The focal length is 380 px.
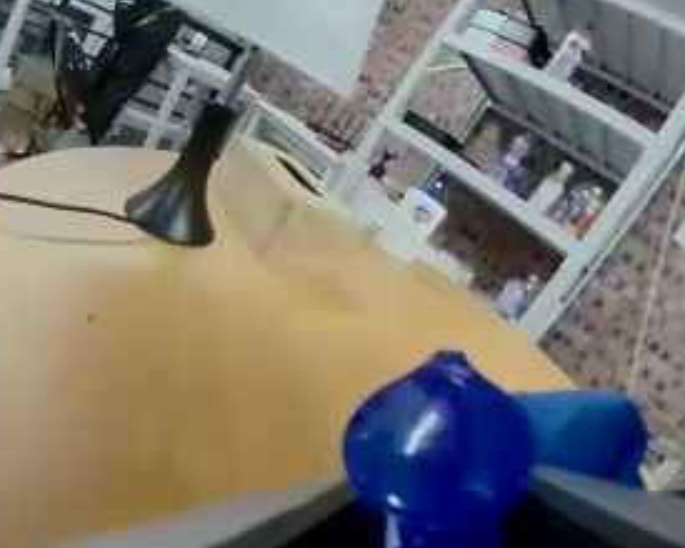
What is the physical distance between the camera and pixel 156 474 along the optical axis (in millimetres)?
175

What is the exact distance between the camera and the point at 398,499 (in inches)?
2.91

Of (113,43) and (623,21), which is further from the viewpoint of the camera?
(113,43)

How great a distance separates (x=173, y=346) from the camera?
0.26 metres

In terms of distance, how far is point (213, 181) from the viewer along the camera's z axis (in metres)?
0.57

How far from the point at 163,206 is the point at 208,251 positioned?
6.4cm

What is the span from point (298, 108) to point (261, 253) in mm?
2428

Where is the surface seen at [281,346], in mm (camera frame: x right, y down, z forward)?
(-53, 62, 324)

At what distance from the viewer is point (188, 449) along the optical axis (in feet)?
0.65

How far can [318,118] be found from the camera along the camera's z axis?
8.016ft

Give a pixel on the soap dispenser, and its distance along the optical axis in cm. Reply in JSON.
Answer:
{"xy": [438, 464], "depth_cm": 7.4}

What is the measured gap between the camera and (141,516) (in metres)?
0.15

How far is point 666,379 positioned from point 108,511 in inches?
69.50

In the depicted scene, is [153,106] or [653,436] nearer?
[653,436]

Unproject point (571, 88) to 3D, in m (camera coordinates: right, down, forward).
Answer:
(0.688, -0.594, 0.967)

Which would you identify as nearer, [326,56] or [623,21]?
[326,56]

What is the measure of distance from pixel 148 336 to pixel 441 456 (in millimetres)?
237

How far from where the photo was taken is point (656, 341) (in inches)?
46.96
